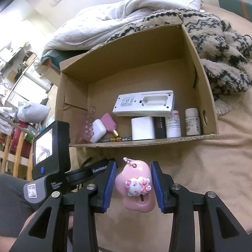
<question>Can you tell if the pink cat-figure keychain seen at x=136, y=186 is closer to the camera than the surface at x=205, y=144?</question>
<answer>yes</answer>
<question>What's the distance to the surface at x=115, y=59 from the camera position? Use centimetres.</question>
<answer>Looks like 23 cm.</answer>
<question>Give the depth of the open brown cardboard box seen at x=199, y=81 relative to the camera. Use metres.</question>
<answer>The depth is 0.14 m.</answer>
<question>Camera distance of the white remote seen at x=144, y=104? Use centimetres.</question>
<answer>It's about 21 cm away.</answer>
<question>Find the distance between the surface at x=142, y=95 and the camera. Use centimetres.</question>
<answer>22 cm.</answer>
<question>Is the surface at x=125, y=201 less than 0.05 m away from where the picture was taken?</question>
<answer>no</answer>
